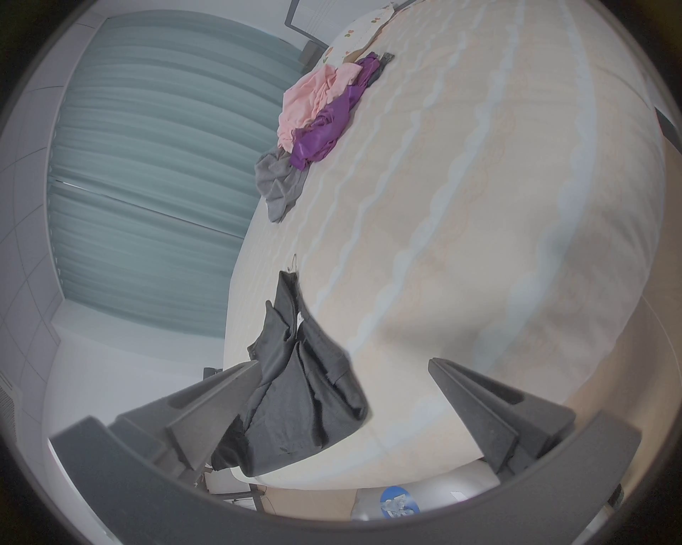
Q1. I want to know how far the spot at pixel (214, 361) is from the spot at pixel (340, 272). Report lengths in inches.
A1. 106 in

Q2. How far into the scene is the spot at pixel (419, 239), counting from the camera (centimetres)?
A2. It's roughly 13 cm from the lens.

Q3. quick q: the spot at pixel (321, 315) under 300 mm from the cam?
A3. Yes.

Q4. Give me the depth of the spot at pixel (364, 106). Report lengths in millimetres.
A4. I'd estimate 254 mm.

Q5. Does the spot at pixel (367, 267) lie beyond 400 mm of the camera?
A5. No.

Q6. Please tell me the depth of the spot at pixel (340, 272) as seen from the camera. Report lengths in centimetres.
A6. Approximately 19 cm.

